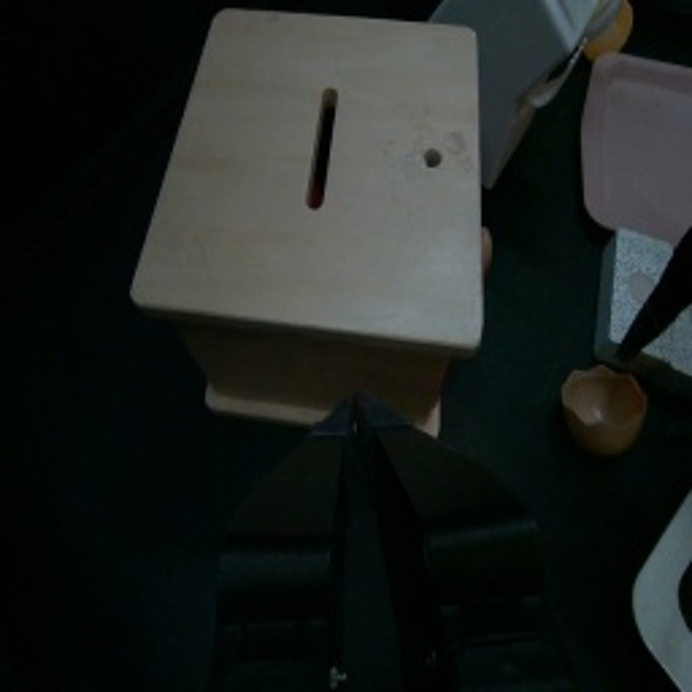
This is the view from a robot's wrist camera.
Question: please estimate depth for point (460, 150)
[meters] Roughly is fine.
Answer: 0.20 m

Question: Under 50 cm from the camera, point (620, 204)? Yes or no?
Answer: Yes

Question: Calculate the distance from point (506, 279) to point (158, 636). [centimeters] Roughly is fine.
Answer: 28 cm

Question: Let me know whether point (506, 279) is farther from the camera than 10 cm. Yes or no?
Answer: Yes

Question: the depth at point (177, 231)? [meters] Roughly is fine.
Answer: 0.19 m

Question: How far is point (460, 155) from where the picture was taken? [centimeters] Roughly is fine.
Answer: 20 cm

